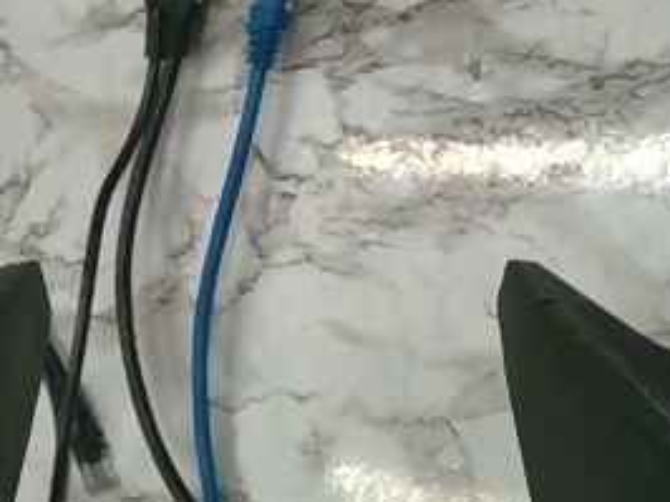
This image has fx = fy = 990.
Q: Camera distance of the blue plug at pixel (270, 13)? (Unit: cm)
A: 34.6 cm
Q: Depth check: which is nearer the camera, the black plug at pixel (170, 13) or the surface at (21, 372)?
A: the surface at (21, 372)
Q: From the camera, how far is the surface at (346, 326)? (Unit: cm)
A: 34.6 cm
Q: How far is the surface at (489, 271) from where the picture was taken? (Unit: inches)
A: 12.5 in
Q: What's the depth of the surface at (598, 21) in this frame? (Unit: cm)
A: 29.8 cm
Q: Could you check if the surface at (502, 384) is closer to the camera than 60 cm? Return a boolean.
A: true
